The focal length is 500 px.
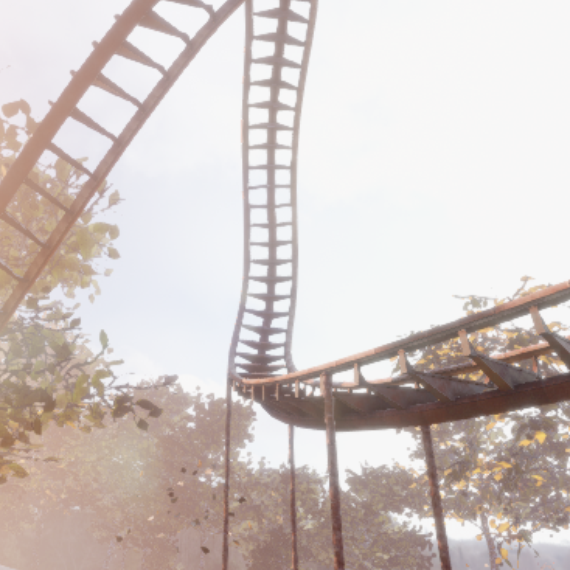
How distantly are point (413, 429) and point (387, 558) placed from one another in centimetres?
1812

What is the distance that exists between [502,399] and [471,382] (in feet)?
3.42

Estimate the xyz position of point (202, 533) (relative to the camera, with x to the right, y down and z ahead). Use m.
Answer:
(-10.93, 32.68, 61.34)

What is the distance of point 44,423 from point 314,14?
17337mm

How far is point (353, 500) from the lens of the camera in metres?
65.8

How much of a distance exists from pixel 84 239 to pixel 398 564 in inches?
2392

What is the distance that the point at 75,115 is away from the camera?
10382mm

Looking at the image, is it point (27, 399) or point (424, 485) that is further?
point (424, 485)

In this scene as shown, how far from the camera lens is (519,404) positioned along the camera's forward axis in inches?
289

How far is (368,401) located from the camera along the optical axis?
9441mm

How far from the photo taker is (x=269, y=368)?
18.6 metres

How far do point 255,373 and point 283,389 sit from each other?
1883 mm

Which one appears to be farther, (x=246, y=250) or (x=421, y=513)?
(x=421, y=513)

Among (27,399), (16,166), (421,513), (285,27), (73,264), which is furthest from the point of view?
(421,513)

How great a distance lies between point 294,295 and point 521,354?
511 inches

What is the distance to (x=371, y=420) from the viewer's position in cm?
925

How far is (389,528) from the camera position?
70387 millimetres

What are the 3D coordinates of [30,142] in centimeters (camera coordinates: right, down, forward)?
(-535, -294, 1003)

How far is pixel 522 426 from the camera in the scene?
39.9 m

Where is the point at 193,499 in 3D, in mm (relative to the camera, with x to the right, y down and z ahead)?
(-11345, 26310, 57431)

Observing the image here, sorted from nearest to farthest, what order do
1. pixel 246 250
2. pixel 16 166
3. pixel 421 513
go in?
1. pixel 16 166
2. pixel 246 250
3. pixel 421 513

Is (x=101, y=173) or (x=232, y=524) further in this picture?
(x=232, y=524)

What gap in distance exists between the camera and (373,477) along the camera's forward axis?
6746 centimetres
